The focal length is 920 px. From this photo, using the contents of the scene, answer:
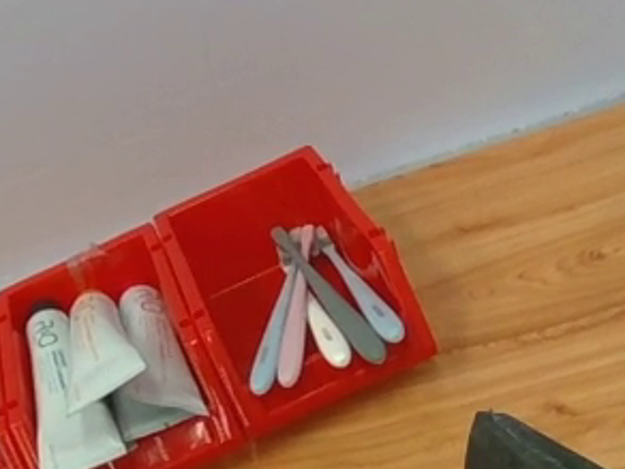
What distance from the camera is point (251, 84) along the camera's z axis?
2.298 ft

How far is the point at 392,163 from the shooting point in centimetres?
75.2

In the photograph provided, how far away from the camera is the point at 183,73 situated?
68.8 cm

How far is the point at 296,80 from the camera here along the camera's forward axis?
0.702 metres

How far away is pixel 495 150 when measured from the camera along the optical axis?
706 mm

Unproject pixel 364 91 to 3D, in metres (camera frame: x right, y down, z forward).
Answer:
(0.038, -0.107, 0.713)

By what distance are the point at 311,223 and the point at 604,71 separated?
258mm

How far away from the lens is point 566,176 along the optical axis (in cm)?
65.9

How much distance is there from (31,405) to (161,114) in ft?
0.872

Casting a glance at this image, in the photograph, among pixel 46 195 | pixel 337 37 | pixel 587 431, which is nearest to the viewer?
pixel 587 431

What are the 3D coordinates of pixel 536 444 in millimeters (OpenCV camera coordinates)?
(29, 27, 120)

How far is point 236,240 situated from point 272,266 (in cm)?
3.3

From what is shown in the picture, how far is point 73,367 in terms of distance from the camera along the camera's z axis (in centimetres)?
50.8

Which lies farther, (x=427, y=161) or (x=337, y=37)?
(x=427, y=161)

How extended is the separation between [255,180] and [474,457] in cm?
49.9

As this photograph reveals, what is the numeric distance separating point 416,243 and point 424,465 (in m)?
0.195

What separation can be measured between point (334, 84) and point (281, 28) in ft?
0.199

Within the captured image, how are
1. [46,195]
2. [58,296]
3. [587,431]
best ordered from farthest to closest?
[46,195]
[58,296]
[587,431]

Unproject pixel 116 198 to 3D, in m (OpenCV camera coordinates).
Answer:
(-0.160, -0.029, 0.741)

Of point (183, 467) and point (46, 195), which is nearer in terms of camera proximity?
point (183, 467)

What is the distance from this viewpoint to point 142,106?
69.9 centimetres

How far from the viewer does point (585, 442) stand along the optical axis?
1.581 ft

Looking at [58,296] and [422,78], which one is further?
[422,78]
